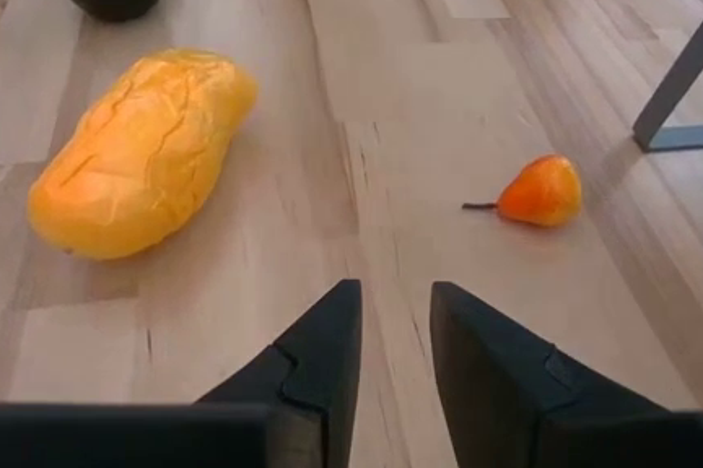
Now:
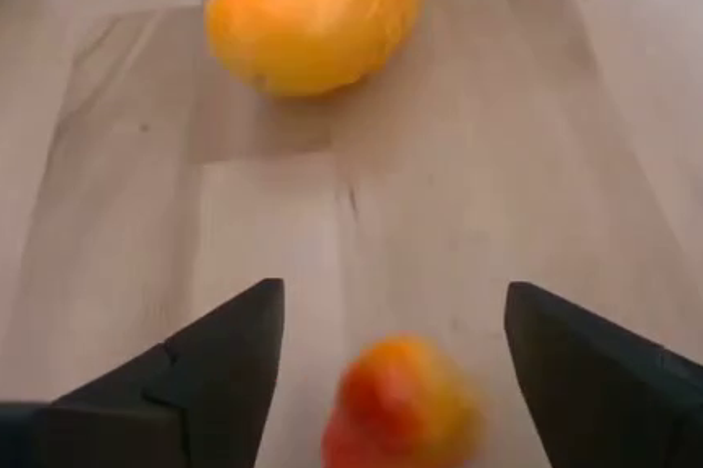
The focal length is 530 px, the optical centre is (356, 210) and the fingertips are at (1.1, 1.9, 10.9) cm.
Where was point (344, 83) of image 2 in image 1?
[145, 246]
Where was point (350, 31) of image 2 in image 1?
[140, 217]
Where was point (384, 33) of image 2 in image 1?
[174, 212]
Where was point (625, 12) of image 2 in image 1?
[389, 176]
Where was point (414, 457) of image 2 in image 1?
out of view
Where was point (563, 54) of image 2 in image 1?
[335, 213]
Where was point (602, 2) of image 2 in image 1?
[373, 167]
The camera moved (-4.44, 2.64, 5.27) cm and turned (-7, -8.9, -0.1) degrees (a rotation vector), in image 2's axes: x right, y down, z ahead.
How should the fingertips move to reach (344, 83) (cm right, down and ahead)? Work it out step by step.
In image 1: (145, 246)
Lens distortion: small
Corrected for the turn = (145, 246) rotated by (7, 8.9, 0.1) degrees = (236, 181)
Parallax in x = 236 - 344 = -108 px
Pixels from centre = 236 - 356 = -120 px
Depth = (focal length * move right - pixels from centre * move ahead) / parallax = (530 * (-4.44) - (-120) * 5.27) / (-108) = (-2353.2 - (-632.4)) / (-108) = -1720.8 / (-108) = 15.9 cm
Right of the camera = (x - centre x) * depth / focal length = (344 - 356) * 15.9 / 530 = -0.4 cm
Down from the camera = (y - centre y) * depth / focal length = (83 - 210) * 15.9 / 530 = -3.8 cm
From the fingertips = (right, down, depth) - fingertips = (-0.4, -3.8, 15.9) - (1.1, 1.9, 10.9) = (-1.5, -5.7, 5.0) cm
Between the fingers? no
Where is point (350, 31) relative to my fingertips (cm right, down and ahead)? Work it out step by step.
In image 1: (140, 217)
Lens distortion: small
Corrected for the turn = (140, 217) rotated by (7, 8.9, 0.1) degrees = (230, 153)
Parallax in y = 153 - 31 = 122 px
Pixels from centre = 153 - 210 = -57 px
Depth = (focal length * move down - pixels from centre * move ahead) / parallax = (530 * 2.64 - (-57) * 5.27) / 122 = (1399.2 - (-300.39)) / 122 = 1699.59 / 122 = 13.9 cm
Right of the camera = (x - centre x) * depth / focal length = (350 - 356) * 13.9 / 530 = -0.2 cm
Down from the camera = (y - centre y) * depth / focal length = (31 - 210) * 13.9 / 530 = -4.7 cm
From the fingertips = (right, down, depth) - fingertips = (-0.2, -4.7, 13.9) - (1.1, 1.9, 10.9) = (-1.3, -6.6, 3.0) cm
Between the fingers? no
